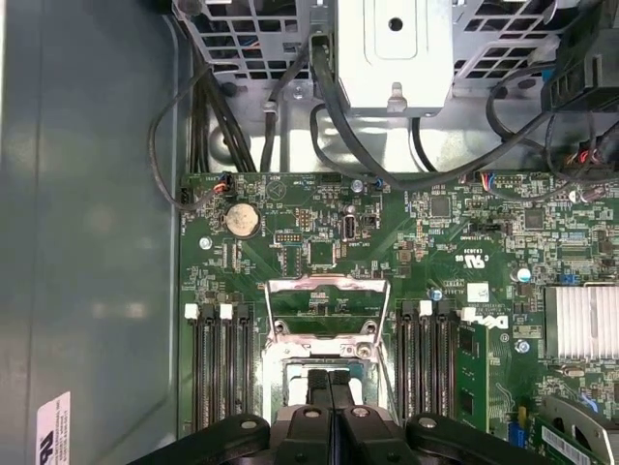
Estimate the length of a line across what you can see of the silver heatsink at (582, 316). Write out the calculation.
True size ≈ 4.1 cm
Edge pixels: (582, 287), (582, 357)
Apparent size = 357 - 287 = 70 px
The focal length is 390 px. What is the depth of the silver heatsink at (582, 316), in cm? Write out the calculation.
Depth = focal length * true size / apparent size = 390 * 4.1 / 70 = 22.8 cm
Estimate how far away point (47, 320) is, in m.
0.121
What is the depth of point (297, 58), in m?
0.219
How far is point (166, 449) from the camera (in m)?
0.088
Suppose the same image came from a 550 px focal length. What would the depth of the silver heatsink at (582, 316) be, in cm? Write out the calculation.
Depth = focal length * true size / apparent size = 550 * 4.1 / 70 = 32.2 cm
